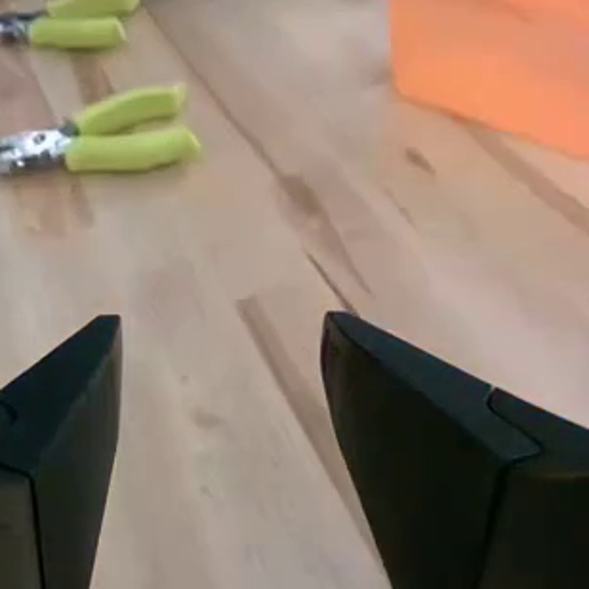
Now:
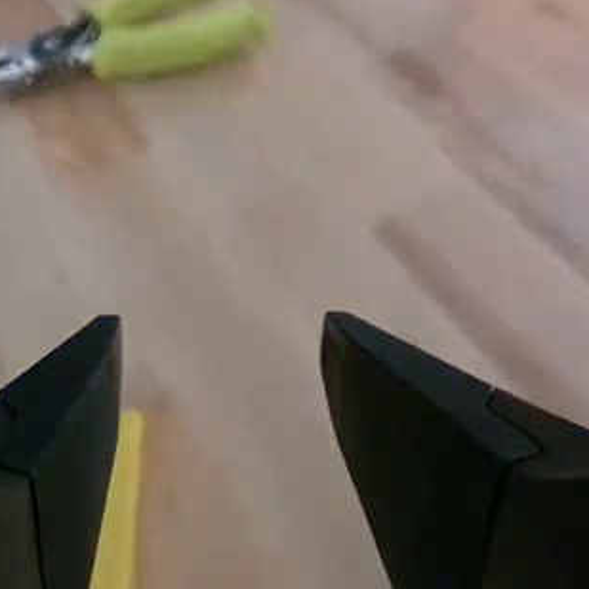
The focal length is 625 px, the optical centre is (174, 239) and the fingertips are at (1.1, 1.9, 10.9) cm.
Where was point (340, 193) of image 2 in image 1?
[220, 276]
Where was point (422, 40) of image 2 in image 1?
[313, 171]
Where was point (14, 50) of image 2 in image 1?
[13, 141]
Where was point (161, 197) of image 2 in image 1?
[93, 262]
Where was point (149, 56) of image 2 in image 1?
[108, 159]
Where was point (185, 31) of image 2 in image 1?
[139, 144]
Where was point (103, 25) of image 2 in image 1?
[81, 132]
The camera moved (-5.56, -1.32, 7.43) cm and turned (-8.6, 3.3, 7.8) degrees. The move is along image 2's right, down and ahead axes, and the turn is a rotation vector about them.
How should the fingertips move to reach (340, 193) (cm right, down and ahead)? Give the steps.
Match in image 1: (220, 276)
Lens distortion: small
Without the rotation = (220, 276) rotated by (8.6, -3.3, -7.8) degrees = (182, 178)
Shift in x = 182 - 340 = -158 px
Pixels from centre = 182 - 174 = 8 px
Depth = (focal length * move right - pixels from centre * move ahead) / shift = (625 * (-5.56) - 8 * 7.43) / (-158) = (-3475 - 59.44) / (-158) = -3534.44 / (-158) = 22.4 cm
Right of the camera = (x - centre x) * depth / focal length = (340 - 174) * 22.4 / 625 = 5.9 cm
Down from the camera = (y - centre y) * depth / focal length = (193 - 239) * 22.4 / 625 = -1.6 cm
From the fingertips = (right, down, depth) - fingertips = (5.9, -1.6, 22.4) - (1.1, 1.9, 10.9) = (4.8, -3.5, 11.5) cm
Would the fingertips close on that exact spot? no
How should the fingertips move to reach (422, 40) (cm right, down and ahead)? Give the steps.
Match in image 1: (313, 171)
Lens distortion: small
Without the rotation = (313, 171) rotated by (8.6, -3.3, -7.8) degrees = (262, 59)
Shift in x = 262 - 422 = -160 px
Pixels from centre = 262 - 174 = 88 px
Depth = (focal length * move right - pixels from centre * move ahead) / shift = (625 * (-5.56) - 88 * 7.43) / (-160) = (-3475 - 653.84) / (-160) = -4128.84 / (-160) = 25.8 cm
Right of the camera = (x - centre x) * depth / focal length = (422 - 174) * 25.8 / 625 = 10.2 cm
Down from the camera = (y - centre y) * depth / focal length = (40 - 239) * 25.8 / 625 = -8.2 cm
From the fingertips = (right, down, depth) - fingertips = (10.2, -8.2, 25.8) - (1.1, 1.9, 10.9) = (9.1, -10.1, 14.9) cm
Would the fingertips close on that exact spot? no
